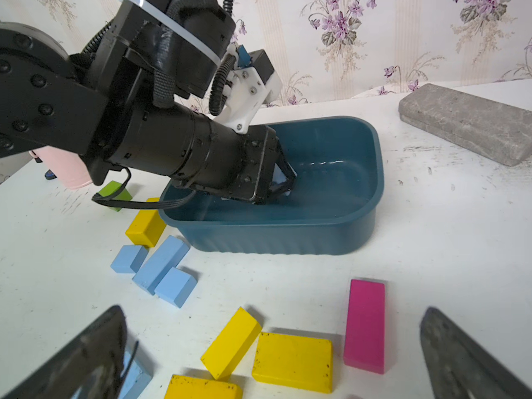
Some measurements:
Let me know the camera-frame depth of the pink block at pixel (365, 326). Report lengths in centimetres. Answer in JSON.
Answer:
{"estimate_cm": 22.3}
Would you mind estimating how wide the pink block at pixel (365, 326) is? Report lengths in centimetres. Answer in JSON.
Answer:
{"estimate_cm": 3.0}
